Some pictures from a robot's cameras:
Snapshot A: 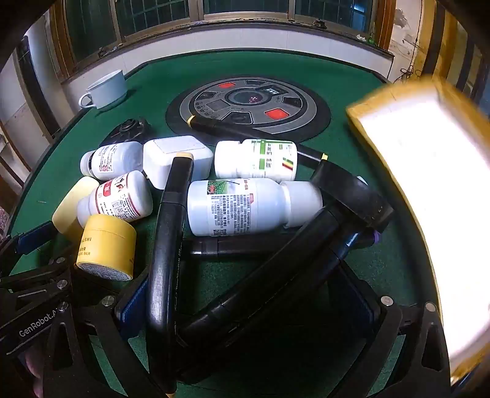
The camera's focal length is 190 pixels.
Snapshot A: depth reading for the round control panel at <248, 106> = 0.215 metres
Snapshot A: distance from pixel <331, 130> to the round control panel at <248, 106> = 0.108 metres
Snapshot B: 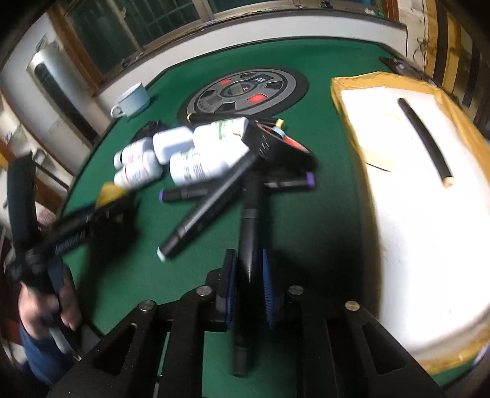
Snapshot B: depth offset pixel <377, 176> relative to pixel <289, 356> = 0.040 metres
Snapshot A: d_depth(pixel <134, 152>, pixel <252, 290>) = 0.052 metres
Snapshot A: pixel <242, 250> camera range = 0.104 metres
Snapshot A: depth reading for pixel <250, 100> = 0.226 metres
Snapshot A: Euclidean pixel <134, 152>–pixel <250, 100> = 0.169 metres
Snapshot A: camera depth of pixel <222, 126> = 0.165 metres
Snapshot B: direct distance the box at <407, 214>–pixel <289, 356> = 0.138 metres
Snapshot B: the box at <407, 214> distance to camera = 0.110 metres
